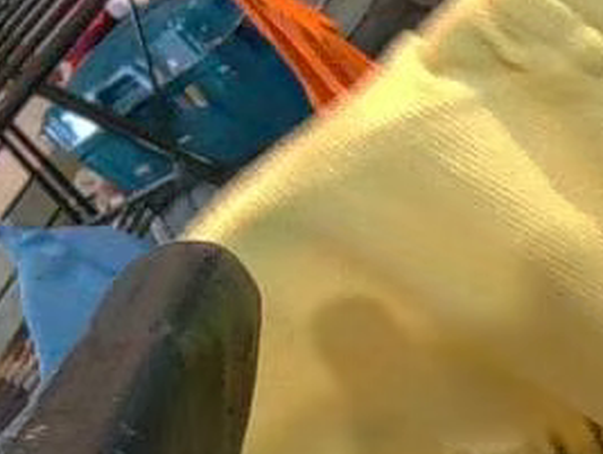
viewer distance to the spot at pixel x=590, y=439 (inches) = 5.8
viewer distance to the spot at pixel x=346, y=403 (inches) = 6.1
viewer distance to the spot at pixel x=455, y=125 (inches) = 5.2
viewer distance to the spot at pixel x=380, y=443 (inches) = 6.2
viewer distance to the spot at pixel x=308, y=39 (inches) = 38.5
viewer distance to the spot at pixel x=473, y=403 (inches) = 6.0
